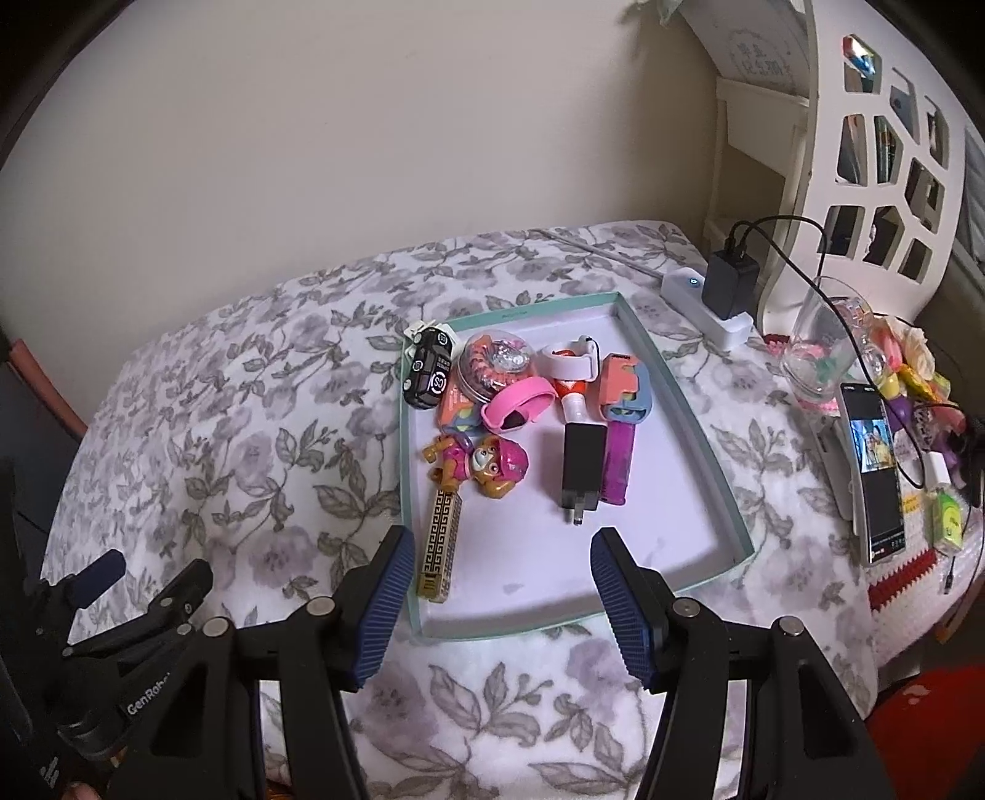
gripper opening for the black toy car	35 millimeters.
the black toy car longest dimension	74 millimeters.
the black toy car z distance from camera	315 millimeters.
